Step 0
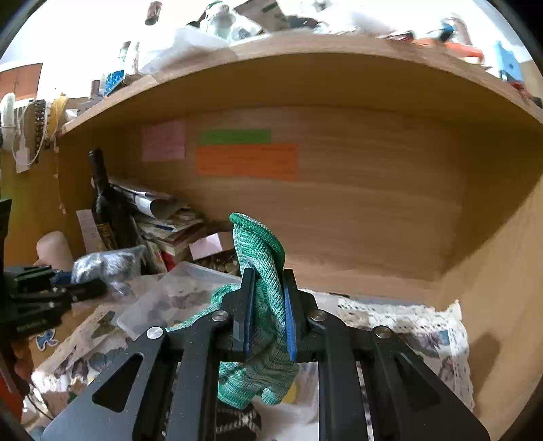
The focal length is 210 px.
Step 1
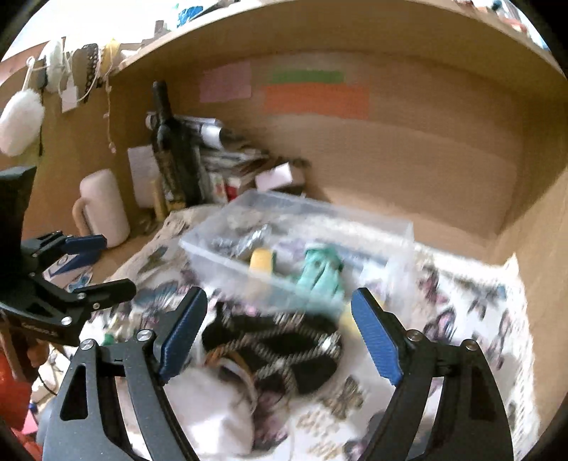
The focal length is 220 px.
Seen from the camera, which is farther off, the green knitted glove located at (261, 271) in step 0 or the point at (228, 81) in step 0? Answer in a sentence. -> In terms of distance to the camera, between the green knitted glove located at (261, 271) in step 0 and the point at (228, 81) in step 0 the larger belongs to the point at (228, 81) in step 0.
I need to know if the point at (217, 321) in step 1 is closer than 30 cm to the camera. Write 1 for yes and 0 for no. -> 1
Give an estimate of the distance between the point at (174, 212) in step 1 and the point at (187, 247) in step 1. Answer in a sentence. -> Going straight from the point at (174, 212) in step 1 to the point at (187, 247) in step 1 covers 15.1 cm.
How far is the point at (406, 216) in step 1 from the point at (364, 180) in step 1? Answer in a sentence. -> The segment joining the point at (406, 216) in step 1 and the point at (364, 180) in step 1 has a length of 10.9 cm.
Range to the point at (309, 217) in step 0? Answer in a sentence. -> From the lens, the point at (309, 217) in step 0 is about 36.5 cm away.
